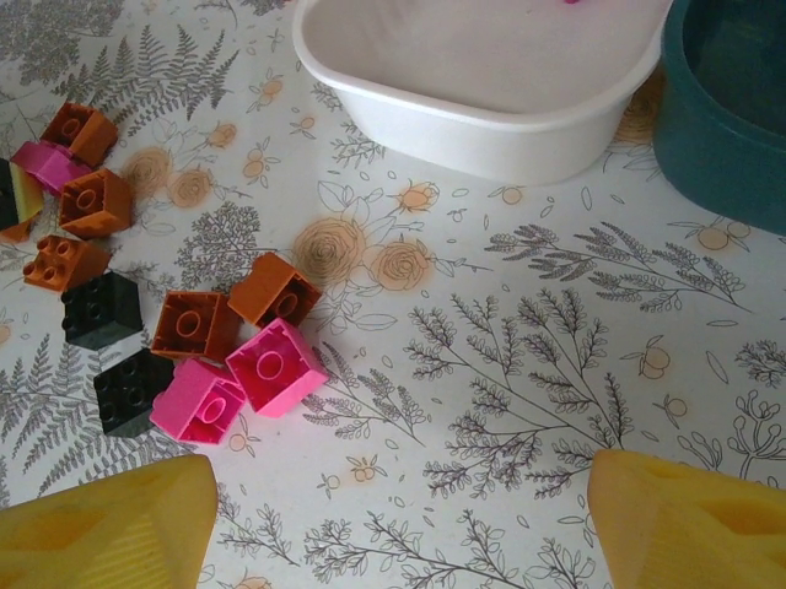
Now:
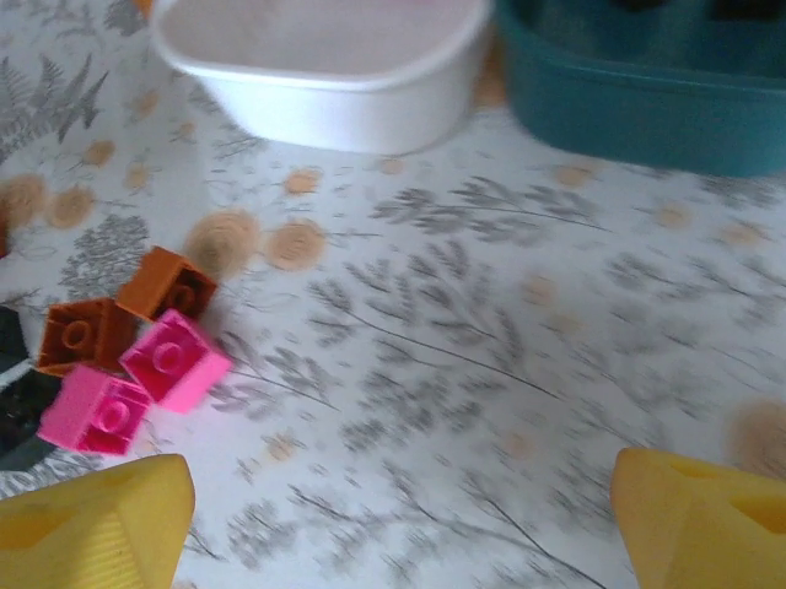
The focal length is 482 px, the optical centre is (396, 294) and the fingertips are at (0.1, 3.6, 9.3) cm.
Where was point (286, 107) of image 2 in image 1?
[416, 128]
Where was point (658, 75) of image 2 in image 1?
out of view
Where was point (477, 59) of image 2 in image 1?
[632, 99]
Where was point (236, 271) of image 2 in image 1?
[339, 281]
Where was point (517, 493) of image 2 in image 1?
[595, 576]
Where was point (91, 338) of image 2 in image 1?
[201, 329]
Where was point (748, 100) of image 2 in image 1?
out of view
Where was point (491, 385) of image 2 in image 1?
[586, 455]
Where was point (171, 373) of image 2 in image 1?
[270, 380]
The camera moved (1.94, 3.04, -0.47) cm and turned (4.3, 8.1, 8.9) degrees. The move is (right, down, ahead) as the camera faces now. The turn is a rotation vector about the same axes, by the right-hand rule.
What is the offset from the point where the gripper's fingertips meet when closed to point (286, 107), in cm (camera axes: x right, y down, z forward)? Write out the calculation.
Same point in image 1: (416, 128)
Lens distortion: small
With the camera's turn undone = (416, 128) rotated by (-4.3, -8.1, -8.9) degrees = (325, 171)
Parallax in y = 171 - 107 = 64 px
Pixels from centre = 171 - 294 = -123 px
Depth = (focal length × move down - pixels from centre × move ahead) / parallax = (482 × 3.04 - (-123) × (-0.47)) / 64 = (1465.28 - 57.81) / 64 = 1407.47 / 64 = 22.0 cm
Right of the camera = (x - centre x) × depth / focal length = (286 - 396) × 22.0 / 482 = -5.0 cm
Down from the camera = (y - centre y) × depth / focal length = (107 - 294) × 22.0 / 482 = -8.5 cm
Offset = (right, down, depth) - fingertips = (-5.0, -8.5, 22.0) - (0.1, 3.6, 9.3) = (-5.1, -12.1, 12.7) cm
If I closed now, would that point be between the fingertips? no
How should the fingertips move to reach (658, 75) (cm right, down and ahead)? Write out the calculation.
Same point in image 1: out of view, so can't triangulate
Estimated depth ≈ 16.2 cm
Right of the camera ≈ 9.0 cm
Down from the camera ≈ -7.5 cm
Offset = (right, down, depth) - fingertips = (9.0, -7.5, 16.2) - (0.1, 3.6, 9.3) = (8.9, -11.1, 6.9) cm
If I closed now, would that point be between the fingertips? no
